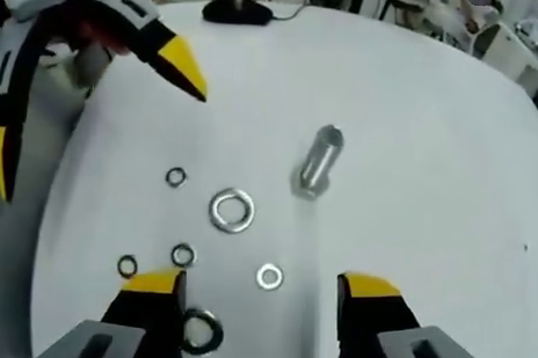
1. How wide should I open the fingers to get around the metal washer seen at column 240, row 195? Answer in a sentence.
Measured across, the metal washer seen at column 240, row 195 comes to 3.5 centimeters.
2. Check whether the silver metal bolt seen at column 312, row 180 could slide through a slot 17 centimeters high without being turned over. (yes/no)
yes
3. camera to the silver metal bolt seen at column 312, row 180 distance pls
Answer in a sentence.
The z-distance from the camera to the silver metal bolt seen at column 312, row 180 is 18.0 centimeters.
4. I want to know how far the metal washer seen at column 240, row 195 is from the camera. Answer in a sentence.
The distance between the camera and the metal washer seen at column 240, row 195 comes out to 19.4 centimeters.
